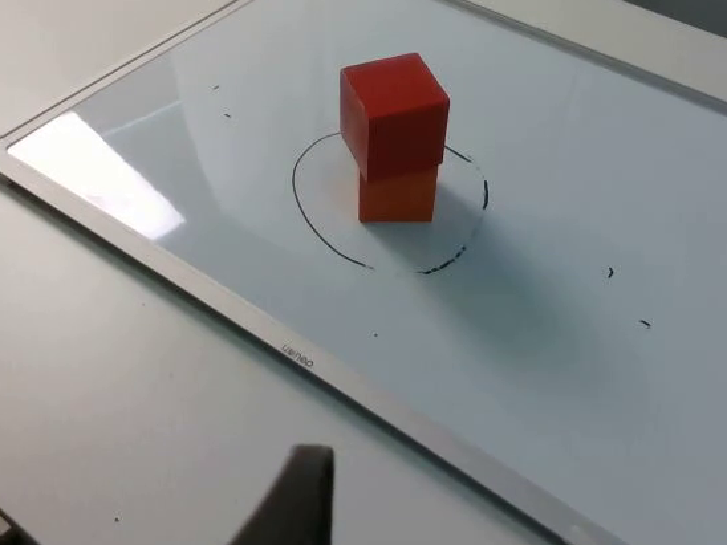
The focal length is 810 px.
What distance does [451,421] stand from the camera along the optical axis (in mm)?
434

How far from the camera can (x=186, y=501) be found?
1.334 feet

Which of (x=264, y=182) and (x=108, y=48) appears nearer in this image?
(x=264, y=182)

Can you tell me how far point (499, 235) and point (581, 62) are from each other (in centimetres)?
22.4

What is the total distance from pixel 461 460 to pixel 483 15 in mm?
440

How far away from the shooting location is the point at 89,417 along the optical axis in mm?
439

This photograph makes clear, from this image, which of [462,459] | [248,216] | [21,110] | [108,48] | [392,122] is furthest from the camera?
[108,48]

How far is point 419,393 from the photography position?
44.5cm

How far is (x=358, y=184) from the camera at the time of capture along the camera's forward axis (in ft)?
1.66

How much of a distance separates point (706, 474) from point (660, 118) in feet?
1.00

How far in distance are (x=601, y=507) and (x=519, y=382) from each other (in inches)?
3.14

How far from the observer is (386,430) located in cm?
43.6

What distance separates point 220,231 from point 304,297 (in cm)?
7.9

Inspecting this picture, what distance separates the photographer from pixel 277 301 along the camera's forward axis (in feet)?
1.60

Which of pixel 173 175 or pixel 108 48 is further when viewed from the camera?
pixel 108 48

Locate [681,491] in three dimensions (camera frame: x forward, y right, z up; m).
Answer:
(0.411, 0.161, -0.111)

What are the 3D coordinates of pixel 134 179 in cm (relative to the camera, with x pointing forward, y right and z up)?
(55.9, -15.7, 6.4)

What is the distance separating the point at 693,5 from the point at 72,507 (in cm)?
70.2

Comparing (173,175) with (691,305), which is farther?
(173,175)

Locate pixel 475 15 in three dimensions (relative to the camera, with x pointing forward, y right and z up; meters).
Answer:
(0.714, 0.098, 0.225)

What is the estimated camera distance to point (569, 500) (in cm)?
40.6

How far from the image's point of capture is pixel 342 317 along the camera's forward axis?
48.0 centimetres

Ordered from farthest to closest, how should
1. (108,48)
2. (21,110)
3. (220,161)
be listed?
(108,48) > (21,110) > (220,161)
